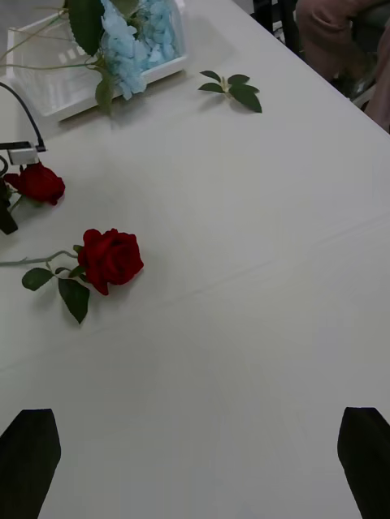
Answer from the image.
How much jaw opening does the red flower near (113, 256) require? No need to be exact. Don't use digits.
seventy-seven millimetres
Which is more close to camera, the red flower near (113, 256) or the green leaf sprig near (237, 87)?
the red flower
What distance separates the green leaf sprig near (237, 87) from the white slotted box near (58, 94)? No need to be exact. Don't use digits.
four hundred thirty-three millimetres
